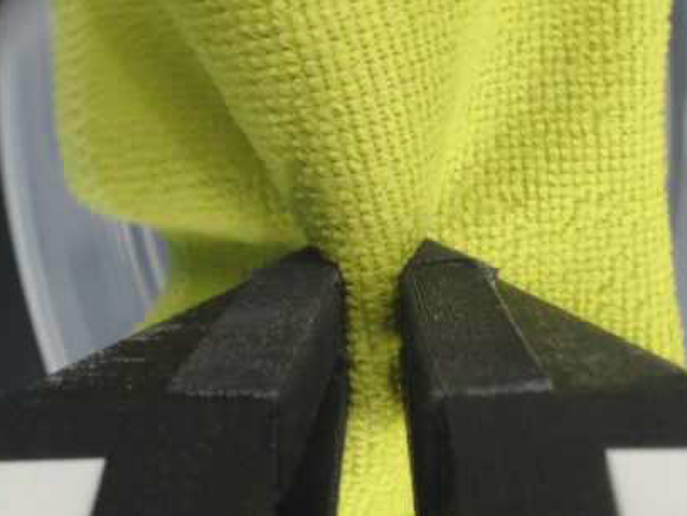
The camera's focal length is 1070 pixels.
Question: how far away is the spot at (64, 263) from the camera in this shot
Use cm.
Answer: Somewhere near 31.1 cm.

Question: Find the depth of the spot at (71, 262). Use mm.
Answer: Depth: 312 mm.

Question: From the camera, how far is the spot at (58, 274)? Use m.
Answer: 0.310 m, roughly.

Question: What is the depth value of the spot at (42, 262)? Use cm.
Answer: Close to 30.6 cm.

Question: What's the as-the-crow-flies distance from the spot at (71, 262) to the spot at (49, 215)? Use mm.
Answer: 17 mm

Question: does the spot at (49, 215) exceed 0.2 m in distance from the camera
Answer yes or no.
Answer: yes

